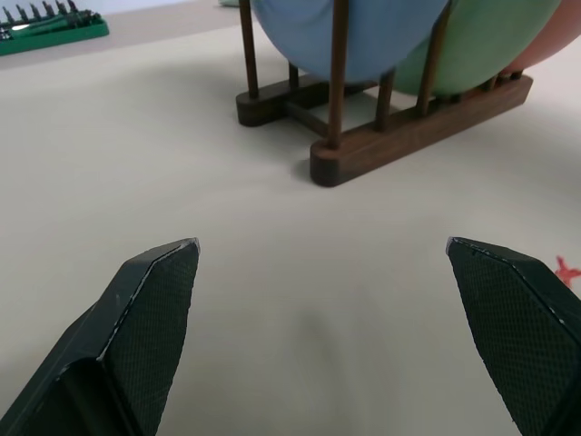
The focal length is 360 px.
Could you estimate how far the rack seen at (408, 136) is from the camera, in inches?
9 in

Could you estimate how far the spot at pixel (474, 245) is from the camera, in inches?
3 in

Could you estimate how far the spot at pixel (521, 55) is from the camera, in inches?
10 in

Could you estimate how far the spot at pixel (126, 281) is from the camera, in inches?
3 in

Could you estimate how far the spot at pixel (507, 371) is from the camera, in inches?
3 in

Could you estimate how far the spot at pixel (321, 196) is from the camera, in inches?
8 in

